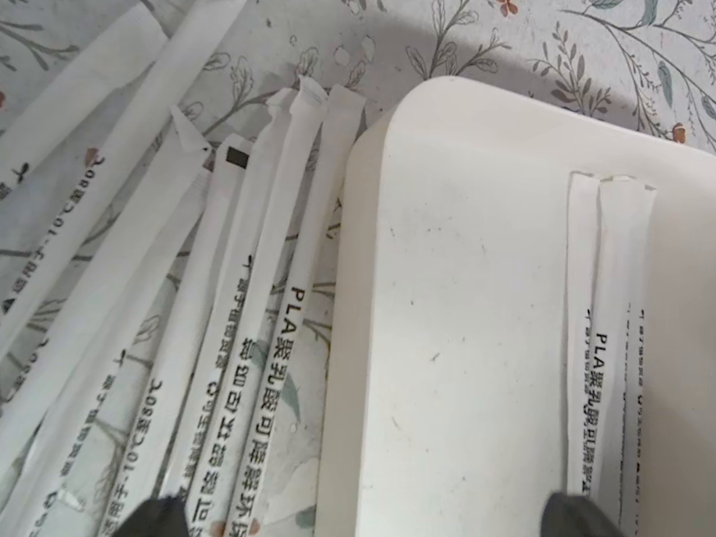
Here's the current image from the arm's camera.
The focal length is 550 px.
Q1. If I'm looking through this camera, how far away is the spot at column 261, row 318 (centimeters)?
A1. 17.9

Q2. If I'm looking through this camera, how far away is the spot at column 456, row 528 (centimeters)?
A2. 20.4

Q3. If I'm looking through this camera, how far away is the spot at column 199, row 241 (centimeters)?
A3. 16.9

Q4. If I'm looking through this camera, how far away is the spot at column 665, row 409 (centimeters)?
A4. 23.9

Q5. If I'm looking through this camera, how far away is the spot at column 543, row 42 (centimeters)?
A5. 23.4

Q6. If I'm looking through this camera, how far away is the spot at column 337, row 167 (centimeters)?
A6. 19.0

